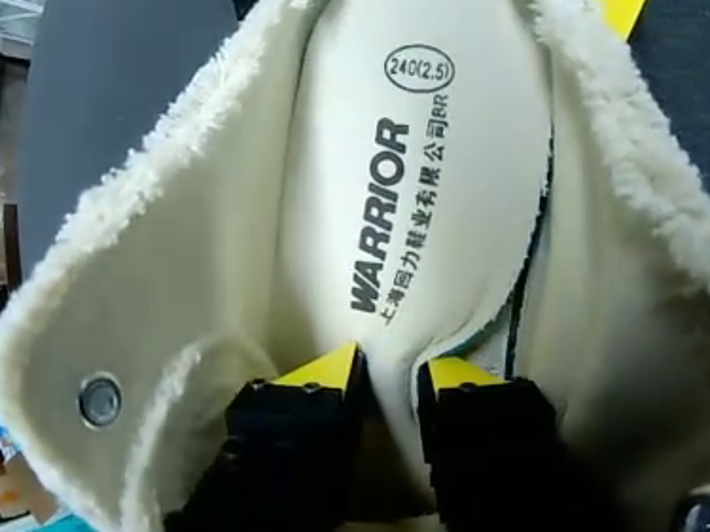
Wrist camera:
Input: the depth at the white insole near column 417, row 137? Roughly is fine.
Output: 9 centimetres
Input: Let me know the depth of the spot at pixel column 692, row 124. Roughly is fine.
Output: 7 centimetres
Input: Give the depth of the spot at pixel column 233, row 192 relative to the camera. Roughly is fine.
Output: 9 centimetres
